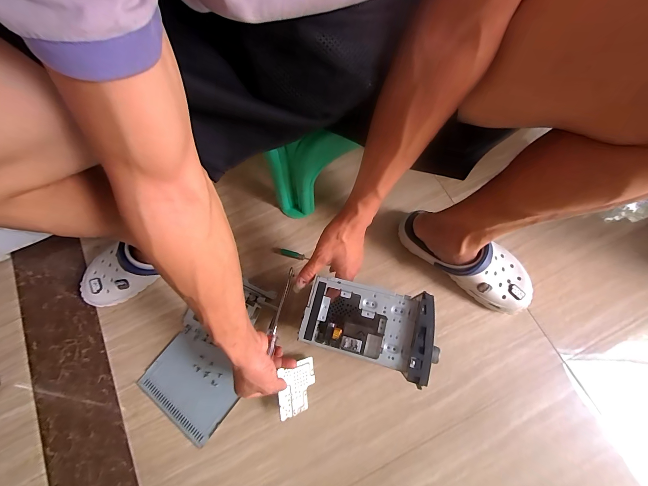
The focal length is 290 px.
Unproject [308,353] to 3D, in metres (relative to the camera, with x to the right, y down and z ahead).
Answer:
(-0.030, 0.213, 0.559)

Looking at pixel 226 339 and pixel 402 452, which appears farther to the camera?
pixel 402 452

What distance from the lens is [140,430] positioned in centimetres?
52.8

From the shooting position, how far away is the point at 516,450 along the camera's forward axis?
1.659ft

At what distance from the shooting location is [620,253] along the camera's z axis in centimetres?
59.8

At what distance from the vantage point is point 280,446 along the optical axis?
52.0 cm

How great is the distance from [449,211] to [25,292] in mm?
853

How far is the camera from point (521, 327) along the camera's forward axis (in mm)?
564

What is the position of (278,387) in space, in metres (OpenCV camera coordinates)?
(-0.071, 0.223, 0.447)

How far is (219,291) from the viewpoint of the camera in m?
0.319

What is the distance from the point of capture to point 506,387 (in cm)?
53.6

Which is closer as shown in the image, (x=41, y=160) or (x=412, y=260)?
(x=41, y=160)

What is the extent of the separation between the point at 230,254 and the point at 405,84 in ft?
0.845

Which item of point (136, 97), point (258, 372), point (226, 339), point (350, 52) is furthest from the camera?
point (258, 372)

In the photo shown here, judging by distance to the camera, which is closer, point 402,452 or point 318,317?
point 318,317

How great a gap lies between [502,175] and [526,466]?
501 mm

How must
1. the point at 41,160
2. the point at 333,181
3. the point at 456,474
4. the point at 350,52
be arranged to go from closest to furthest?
the point at 41,160
the point at 350,52
the point at 456,474
the point at 333,181

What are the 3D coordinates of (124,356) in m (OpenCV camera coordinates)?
(-0.391, 0.221, 0.567)

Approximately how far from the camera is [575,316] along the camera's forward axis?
0.568 m

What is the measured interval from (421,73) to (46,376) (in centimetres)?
80.1

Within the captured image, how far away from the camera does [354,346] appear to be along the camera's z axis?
40.0 cm

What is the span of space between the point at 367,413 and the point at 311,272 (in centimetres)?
30.2

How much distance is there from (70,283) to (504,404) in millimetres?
897
